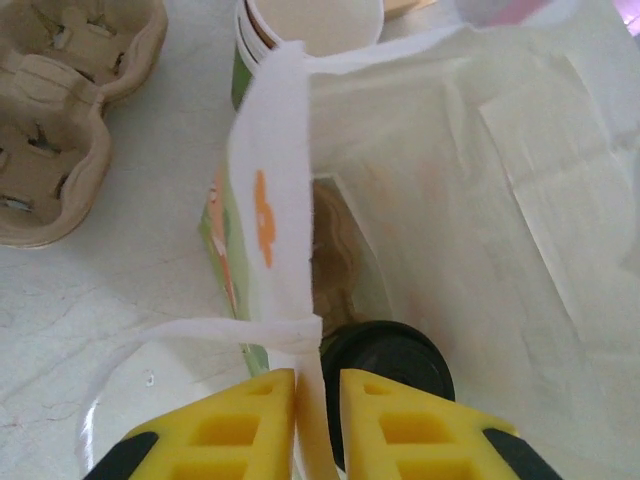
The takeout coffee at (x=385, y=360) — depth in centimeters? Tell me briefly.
The depth of the takeout coffee at (x=385, y=360) is 22 centimetres.
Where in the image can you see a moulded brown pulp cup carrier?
(x=60, y=120)
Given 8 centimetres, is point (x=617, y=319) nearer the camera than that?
No.
